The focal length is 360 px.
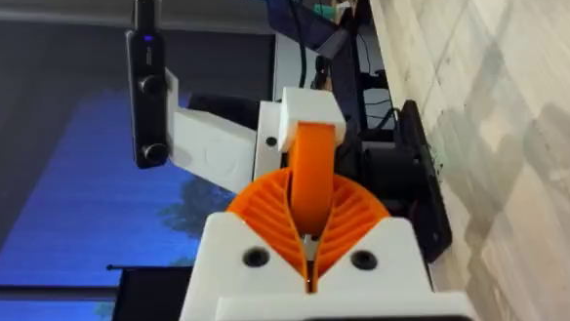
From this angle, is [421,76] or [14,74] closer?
[421,76]

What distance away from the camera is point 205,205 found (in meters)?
2.115

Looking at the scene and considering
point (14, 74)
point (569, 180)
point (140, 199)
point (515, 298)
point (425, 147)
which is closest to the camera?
point (569, 180)

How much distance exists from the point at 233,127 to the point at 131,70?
8.6cm

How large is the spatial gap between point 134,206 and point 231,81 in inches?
39.68

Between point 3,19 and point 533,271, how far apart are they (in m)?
3.437

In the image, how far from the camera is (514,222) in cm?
25.8

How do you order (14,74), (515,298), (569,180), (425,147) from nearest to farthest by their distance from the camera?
1. (569,180)
2. (515,298)
3. (425,147)
4. (14,74)

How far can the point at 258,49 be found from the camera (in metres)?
2.545

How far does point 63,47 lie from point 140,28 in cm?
279.6

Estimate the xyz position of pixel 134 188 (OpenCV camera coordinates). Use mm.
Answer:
(-886, 166, 2138)

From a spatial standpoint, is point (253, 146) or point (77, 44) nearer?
point (253, 146)

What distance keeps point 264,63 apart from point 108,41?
1124 mm

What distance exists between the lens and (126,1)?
2.526 metres

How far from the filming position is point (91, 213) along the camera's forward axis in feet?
6.795

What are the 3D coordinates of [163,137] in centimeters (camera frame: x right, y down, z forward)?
(-10.1, -2.0, 30.1)

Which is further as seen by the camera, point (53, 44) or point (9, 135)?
point (53, 44)

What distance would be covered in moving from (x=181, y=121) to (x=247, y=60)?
231.3 centimetres

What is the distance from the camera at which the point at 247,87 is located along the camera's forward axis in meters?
2.417

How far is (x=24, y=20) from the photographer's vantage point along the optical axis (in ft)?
8.672

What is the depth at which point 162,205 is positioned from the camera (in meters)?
2.102

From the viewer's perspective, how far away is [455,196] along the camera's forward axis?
0.345 metres

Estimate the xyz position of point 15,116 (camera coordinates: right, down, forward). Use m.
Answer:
(-1.704, -0.279, 2.317)
